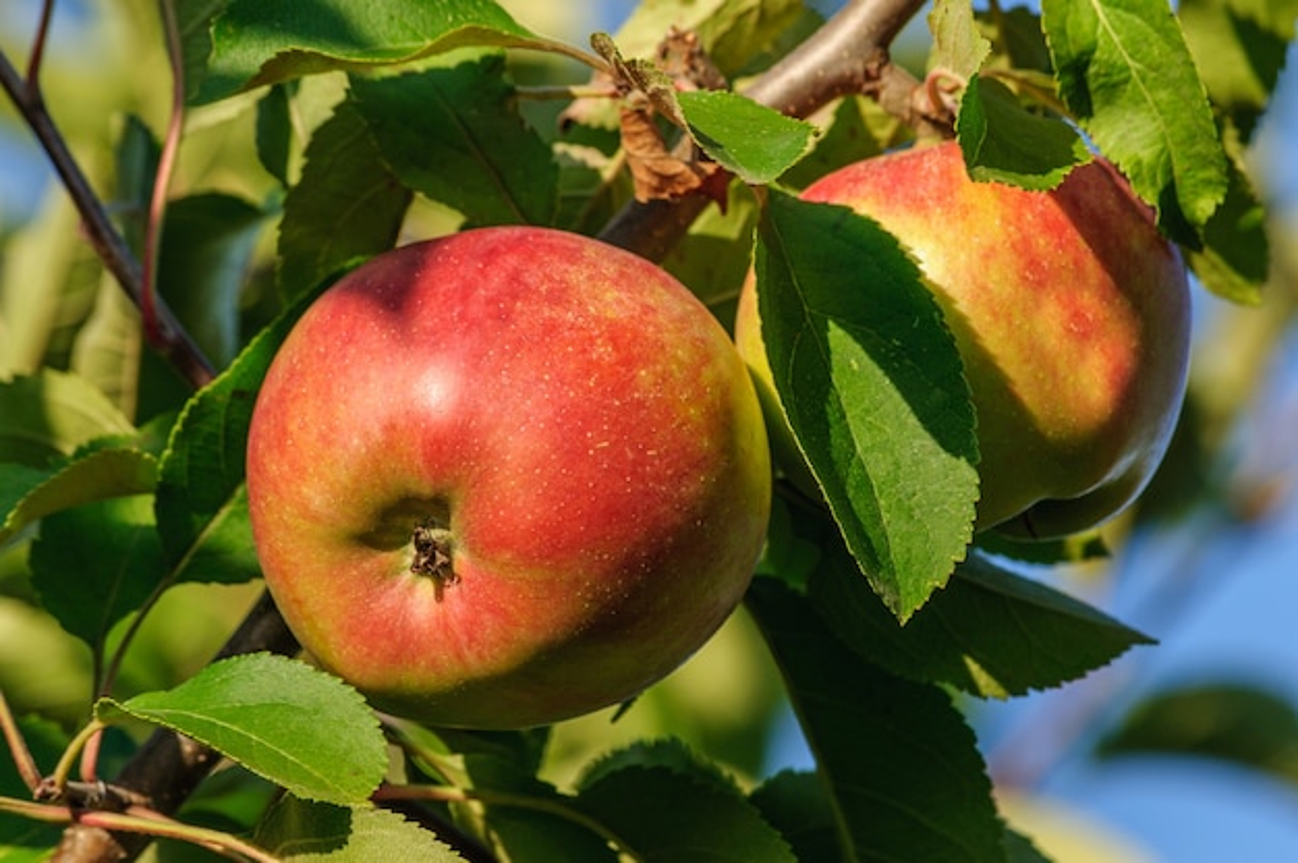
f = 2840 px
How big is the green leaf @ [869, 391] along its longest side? 59 mm
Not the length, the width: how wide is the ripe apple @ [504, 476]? 75 mm
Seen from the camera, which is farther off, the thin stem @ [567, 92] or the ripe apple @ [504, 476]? the thin stem
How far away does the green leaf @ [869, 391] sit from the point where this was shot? 418 mm
